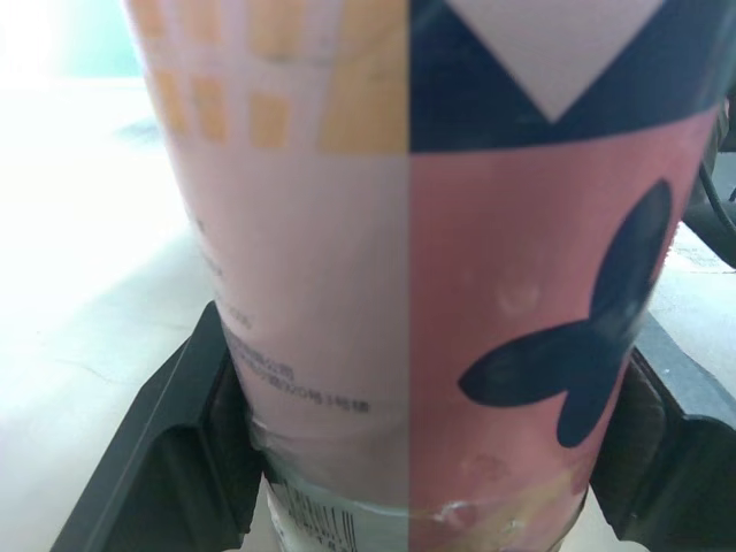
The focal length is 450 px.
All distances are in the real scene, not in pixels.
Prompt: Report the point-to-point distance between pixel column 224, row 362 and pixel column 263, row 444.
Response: 13 millimeters.

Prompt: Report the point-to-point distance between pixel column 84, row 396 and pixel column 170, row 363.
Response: 90 millimeters.

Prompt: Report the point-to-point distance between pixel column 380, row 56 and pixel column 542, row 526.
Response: 64 millimeters.

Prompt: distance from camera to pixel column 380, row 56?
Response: 39 millimeters.

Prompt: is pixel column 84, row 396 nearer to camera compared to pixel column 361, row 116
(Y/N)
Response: N.

